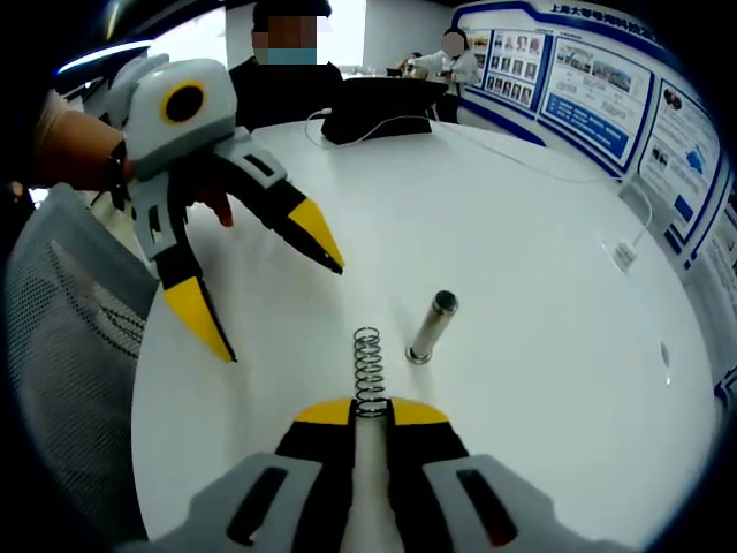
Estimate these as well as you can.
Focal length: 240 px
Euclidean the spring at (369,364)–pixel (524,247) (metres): 0.20
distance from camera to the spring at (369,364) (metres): 0.14
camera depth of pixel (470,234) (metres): 0.22
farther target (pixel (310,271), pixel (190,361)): pixel (310,271)
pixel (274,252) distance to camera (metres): 0.19
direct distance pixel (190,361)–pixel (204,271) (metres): 0.08
